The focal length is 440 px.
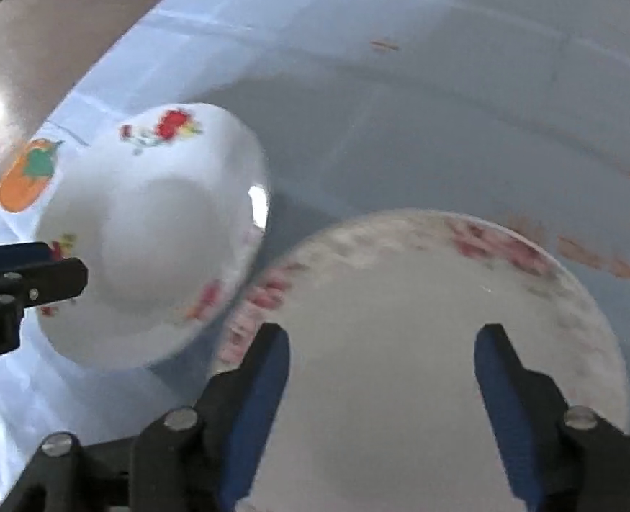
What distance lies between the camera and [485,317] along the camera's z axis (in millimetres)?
186

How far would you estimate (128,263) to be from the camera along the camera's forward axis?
0.27m

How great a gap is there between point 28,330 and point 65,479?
26.6 cm

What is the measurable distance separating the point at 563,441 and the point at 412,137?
222mm

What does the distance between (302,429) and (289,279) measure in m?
0.07

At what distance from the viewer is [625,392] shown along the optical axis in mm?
136

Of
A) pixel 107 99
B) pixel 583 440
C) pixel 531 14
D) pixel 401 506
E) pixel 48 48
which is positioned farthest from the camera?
pixel 48 48

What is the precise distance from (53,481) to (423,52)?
0.32 m

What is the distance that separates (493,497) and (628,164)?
0.684ft

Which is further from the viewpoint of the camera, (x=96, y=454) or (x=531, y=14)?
(x=531, y=14)

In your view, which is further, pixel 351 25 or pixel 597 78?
pixel 351 25

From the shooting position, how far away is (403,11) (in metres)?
0.32

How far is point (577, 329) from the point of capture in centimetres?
15.7

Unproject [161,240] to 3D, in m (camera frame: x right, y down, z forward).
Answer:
(-0.098, -0.009, 0.270)

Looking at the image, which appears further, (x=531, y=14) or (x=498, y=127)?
(x=531, y=14)

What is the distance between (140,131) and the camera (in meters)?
0.28

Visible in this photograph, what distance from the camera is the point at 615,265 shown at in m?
0.20

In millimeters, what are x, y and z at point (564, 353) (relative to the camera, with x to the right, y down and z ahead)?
(102, 43, 160)

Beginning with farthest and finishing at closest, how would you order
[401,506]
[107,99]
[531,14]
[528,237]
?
[107,99] → [531,14] → [528,237] → [401,506]

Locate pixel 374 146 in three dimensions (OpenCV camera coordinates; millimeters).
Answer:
(36, -67, 263)

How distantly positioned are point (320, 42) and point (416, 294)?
0.23m

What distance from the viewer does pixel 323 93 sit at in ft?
0.96

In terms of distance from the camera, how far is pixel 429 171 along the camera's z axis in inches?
9.73
